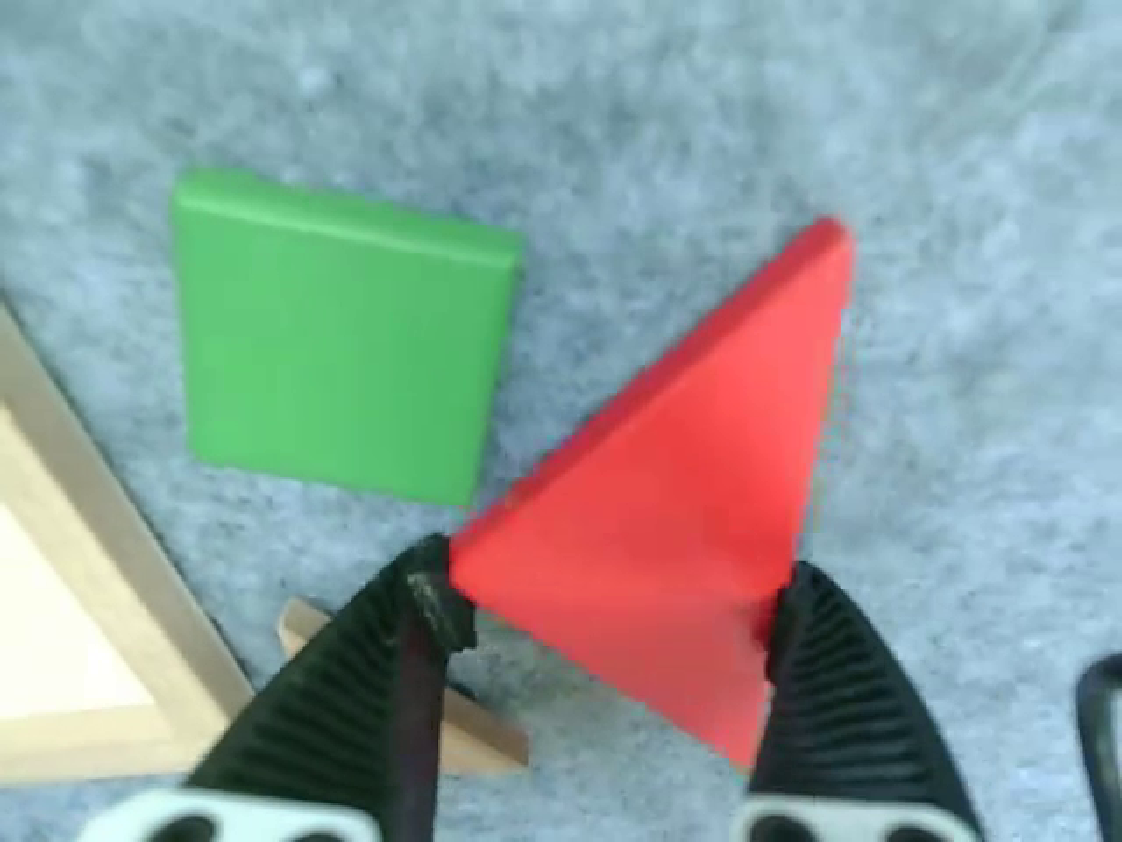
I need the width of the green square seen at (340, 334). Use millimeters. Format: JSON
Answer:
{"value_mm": 34}
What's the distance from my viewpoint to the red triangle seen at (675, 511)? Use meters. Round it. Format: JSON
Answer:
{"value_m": 0.10}
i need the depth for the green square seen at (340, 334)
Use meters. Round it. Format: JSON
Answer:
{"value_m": 0.09}
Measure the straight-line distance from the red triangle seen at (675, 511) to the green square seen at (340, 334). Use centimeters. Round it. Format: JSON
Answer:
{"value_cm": 5}
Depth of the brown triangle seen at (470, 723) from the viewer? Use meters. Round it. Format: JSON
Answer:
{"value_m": 0.13}
